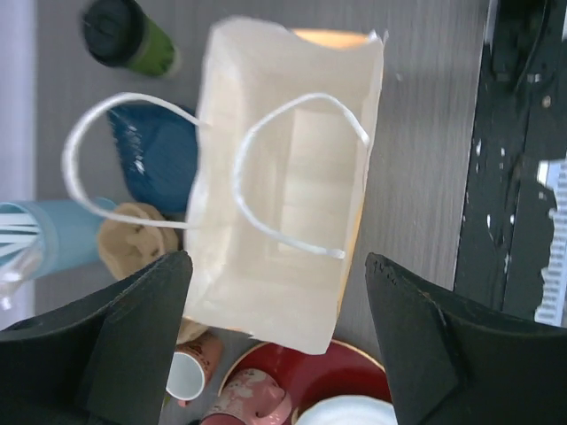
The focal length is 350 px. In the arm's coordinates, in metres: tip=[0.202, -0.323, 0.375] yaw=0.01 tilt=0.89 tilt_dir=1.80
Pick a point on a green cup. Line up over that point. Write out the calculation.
Green cup: pixel (122, 39)
Spot straight below the gripper: (345, 222)
Offset right in the picture ~ -0.253 m
Offset up in the picture ~ 0.225 m
Picture right, in the arm's axes = (cos(yaw), sin(yaw)) = (cos(0.01), sin(0.01)) = (1.000, 0.010)
Picture up, in the arm's axes = (-sin(yaw), cos(yaw)) = (-0.010, 1.000)
Move = offset right * picture right + offset up * picture up = -0.253 * (1.000, 0.010) + 0.225 * (-0.010, 1.000) = (-0.255, 0.222) m
New position = tip + move = (0.202, -0.323) + (-0.255, 0.222) = (-0.053, -0.101) m
Distance to move = sqrt((-0.255)**2 + 0.222**2) = 0.338 m
Already lined up (within 0.02 m)? 0.338 >= 0.02, so no
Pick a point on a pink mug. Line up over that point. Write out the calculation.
Pink mug: pixel (252, 398)
Spot straight below the gripper: (345, 222)
Offset right in the picture ~ -0.114 m
Offset up in the picture ~ -0.231 m
Picture right, in the arm's axes = (cos(yaw), sin(yaw)) = (cos(0.01), sin(0.01)) = (1.000, 0.010)
Picture up, in the arm's axes = (-sin(yaw), cos(yaw)) = (-0.010, 1.000)
Move = offset right * picture right + offset up * picture up = -0.114 * (1.000, 0.010) + (-0.231) * (-0.010, 1.000) = (-0.112, -0.232) m
New position = tip + move = (0.202, -0.323) + (-0.112, -0.232) = (0.090, -0.555) m
Distance to move = sqrt((-0.112)**2 + (-0.232)**2) = 0.258 m
Already lined up (within 0.02 m)? 0.258 >= 0.02, so no
